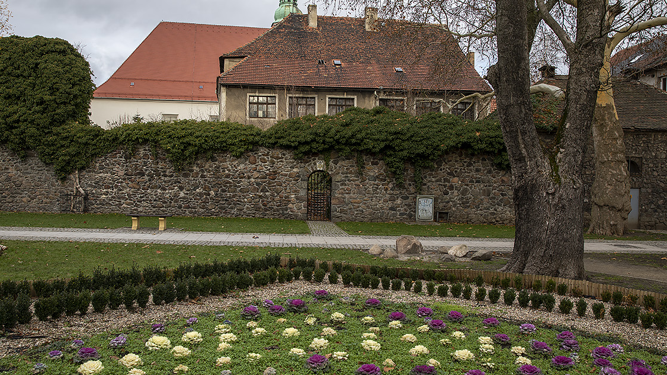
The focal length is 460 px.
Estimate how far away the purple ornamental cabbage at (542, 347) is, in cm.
409.8
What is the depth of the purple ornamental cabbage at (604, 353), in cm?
402.3
